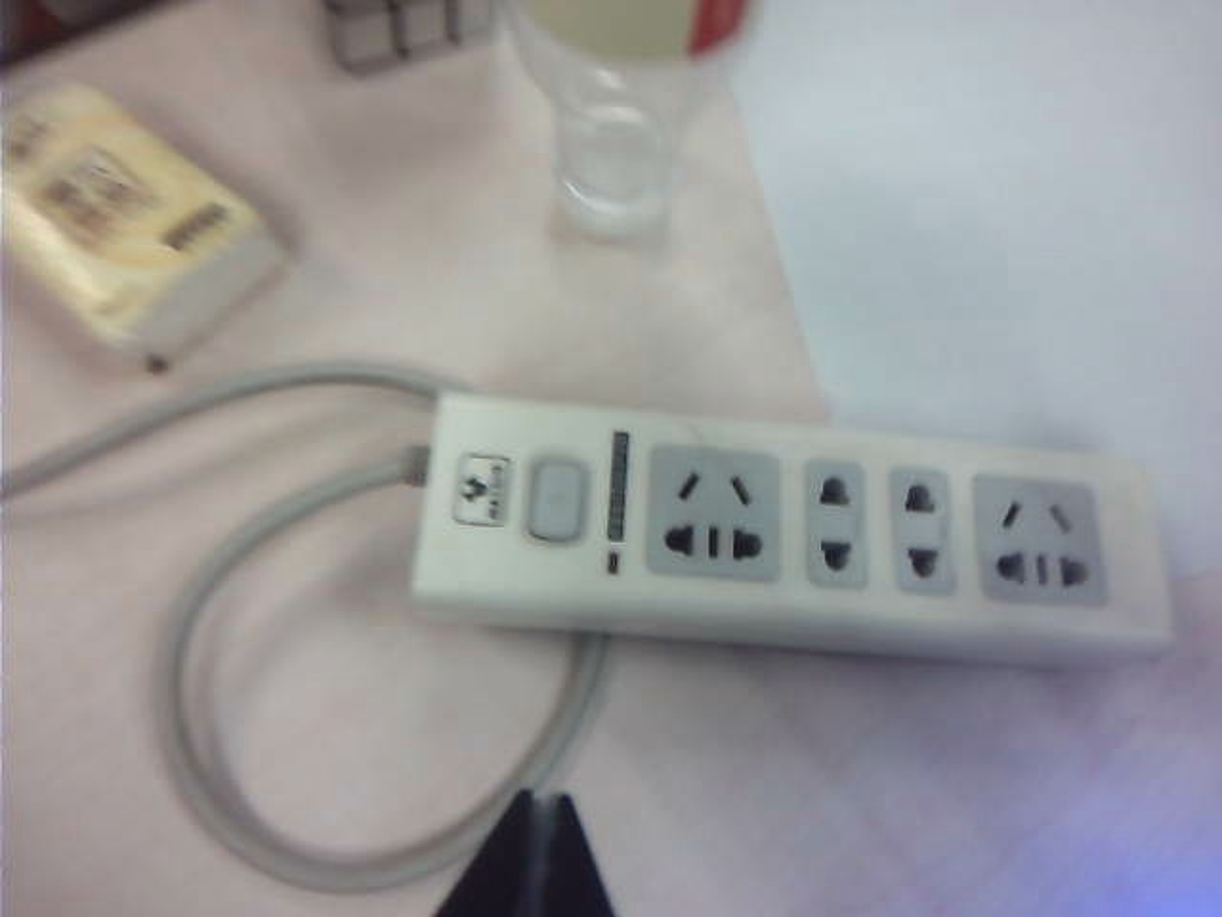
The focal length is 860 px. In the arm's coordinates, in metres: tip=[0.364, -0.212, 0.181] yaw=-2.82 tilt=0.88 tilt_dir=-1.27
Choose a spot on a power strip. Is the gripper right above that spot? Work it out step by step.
Power strip: pixel (793, 533)
Where the gripper would land: (575, 803)
Offset right in the picture ~ 0.053 m
Offset up in the picture ~ 0.065 m
Picture right, in the arm's axes = (cos(yaw), sin(yaw)) = (cos(-2.82), sin(-2.82)) = (-0.949, -0.316)
Picture up, in the arm's axes = (-sin(yaw), cos(yaw)) = (0.316, -0.949)
Move = offset right * picture right + offset up * picture up = 0.053 * (-0.949, -0.316) + 0.065 * (0.316, -0.949) = (-0.030, -0.078) m
Target = tip + move = (0.364, -0.212) + (-0.030, -0.078) = (0.334, -0.290) m
Distance to move = sqrt((-0.030)**2 + (-0.078)**2) = 0.084 m
Lined up (within 0.02 m)? 0.084 >= 0.02, so no
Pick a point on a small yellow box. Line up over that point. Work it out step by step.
Small yellow box: pixel (130, 216)
Where the gripper would land: (575, 803)
Offset right in the picture ~ -0.131 m
Offset up in the picture ~ 0.151 m
Picture right, in the arm's axes = (cos(yaw), sin(yaw)) = (cos(-2.82), sin(-2.82)) = (-0.949, -0.316)
Picture up, in the arm's axes = (-sin(yaw), cos(yaw)) = (0.316, -0.949)
Move = offset right * picture right + offset up * picture up = -0.131 * (-0.949, -0.316) + 0.151 * (0.316, -0.949) = (0.172, -0.102) m
Target = tip + move = (0.364, -0.212) + (0.172, -0.102) = (0.536, -0.314) m
Distance to move = sqrt(0.172**2 + (-0.102)**2) = 0.200 m
Lined up before moving (within 0.02 m)? 0.200 >= 0.02, so no
